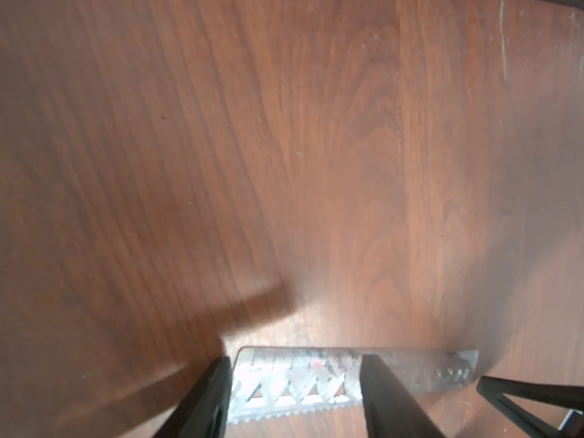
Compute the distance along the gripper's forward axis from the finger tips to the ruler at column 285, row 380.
0.7cm
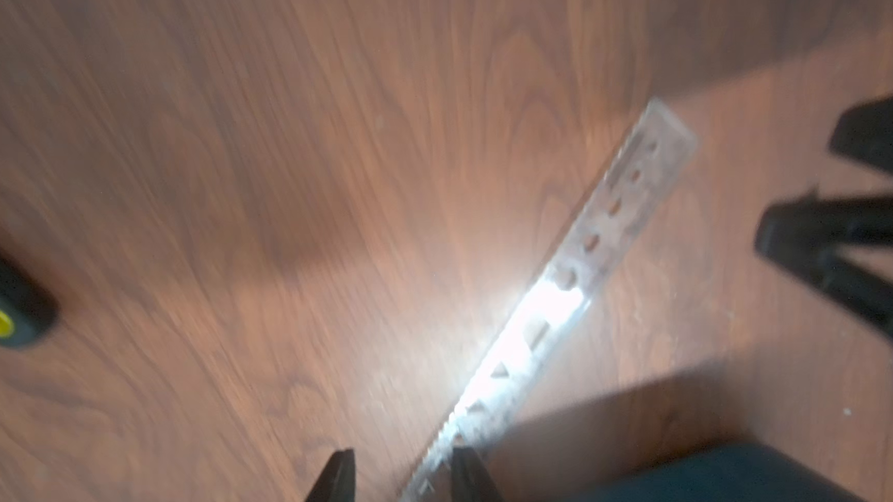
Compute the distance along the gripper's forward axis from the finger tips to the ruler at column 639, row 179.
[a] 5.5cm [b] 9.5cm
[b] 9.5cm
